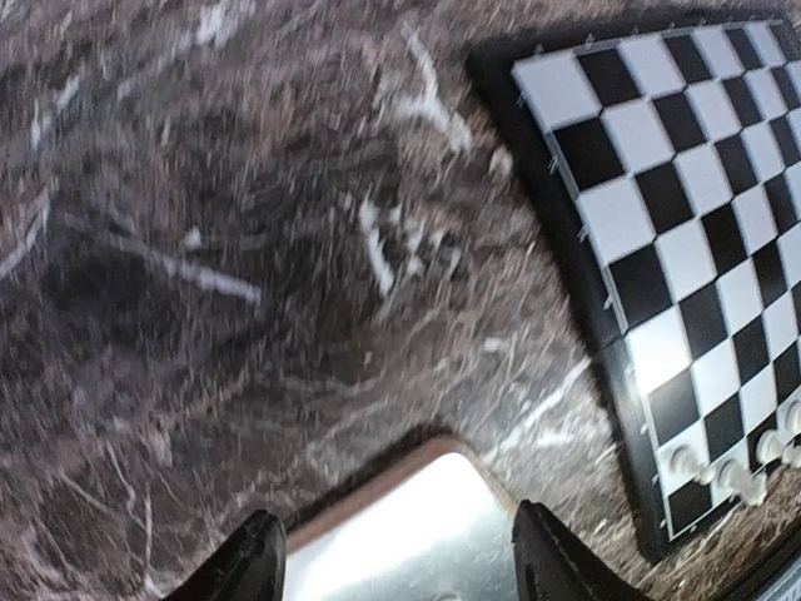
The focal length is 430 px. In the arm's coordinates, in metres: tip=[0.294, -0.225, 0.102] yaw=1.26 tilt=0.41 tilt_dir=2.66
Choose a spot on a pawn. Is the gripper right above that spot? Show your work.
Pawn: at (685, 462)
Spot straight below the gripper: (382, 422)
Gap right in the picture: about 0.148 m
Gap up in the picture: about -0.030 m
Picture right, in the arm's axes = (cos(yaw), sin(yaw)) = (cos(1.26), sin(1.26)) = (0.306, 0.952)
Picture up, in the arm's axes = (-sin(yaw), cos(yaw)) = (-0.952, 0.306)
Move = gap right * picture right + gap up * picture up = 0.148 * (0.306, 0.952) + (-0.030) * (-0.952, 0.306) = (0.074, 0.132) m
Goal = tip + move = (0.294, -0.225) + (0.074, 0.132) = (0.368, -0.093) m
Length of the move = sqrt(0.074^2 + 0.132^2) = 0.151 m
Lined up (within 0.02 m)? 0.151 >= 0.02, so no
